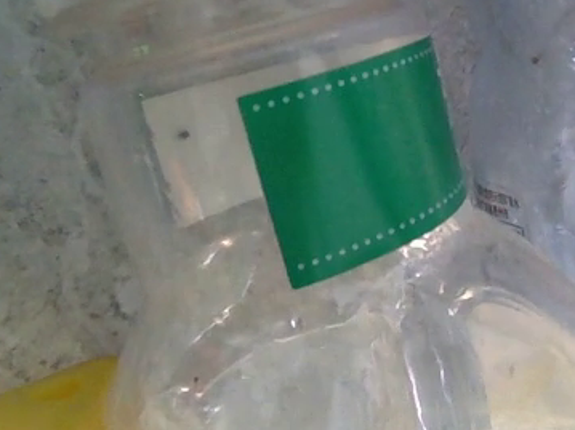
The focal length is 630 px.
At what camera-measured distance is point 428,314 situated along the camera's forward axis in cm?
7.0

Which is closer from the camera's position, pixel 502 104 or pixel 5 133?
pixel 5 133

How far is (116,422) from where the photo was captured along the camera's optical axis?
0.08 metres

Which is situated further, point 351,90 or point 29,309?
point 29,309

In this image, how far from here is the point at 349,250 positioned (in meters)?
0.07

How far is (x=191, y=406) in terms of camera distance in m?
0.07

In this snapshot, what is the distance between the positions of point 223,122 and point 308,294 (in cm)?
2.1

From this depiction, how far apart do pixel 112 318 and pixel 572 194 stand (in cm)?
9.2

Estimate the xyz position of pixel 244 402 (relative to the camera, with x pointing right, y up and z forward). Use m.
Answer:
(-0.004, -0.020, 0.071)

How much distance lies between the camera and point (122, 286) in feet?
0.32

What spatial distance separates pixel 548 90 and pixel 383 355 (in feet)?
0.25

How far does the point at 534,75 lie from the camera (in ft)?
0.39

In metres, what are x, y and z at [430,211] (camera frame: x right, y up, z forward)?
(0.016, 0.000, 0.070)

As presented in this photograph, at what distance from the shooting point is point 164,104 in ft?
0.23

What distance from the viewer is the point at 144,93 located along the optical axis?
7.1 centimetres

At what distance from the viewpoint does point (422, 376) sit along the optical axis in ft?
0.23

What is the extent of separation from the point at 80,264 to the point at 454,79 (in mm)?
70

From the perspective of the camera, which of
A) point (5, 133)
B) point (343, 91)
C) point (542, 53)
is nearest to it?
point (343, 91)

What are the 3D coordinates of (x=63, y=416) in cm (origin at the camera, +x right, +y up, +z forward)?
(-2.6, -2.4, 8.0)

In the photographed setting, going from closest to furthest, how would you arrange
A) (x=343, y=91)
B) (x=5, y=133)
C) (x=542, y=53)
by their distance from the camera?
1. (x=343, y=91)
2. (x=5, y=133)
3. (x=542, y=53)

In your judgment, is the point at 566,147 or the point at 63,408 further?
the point at 566,147

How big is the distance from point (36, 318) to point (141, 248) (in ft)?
0.06
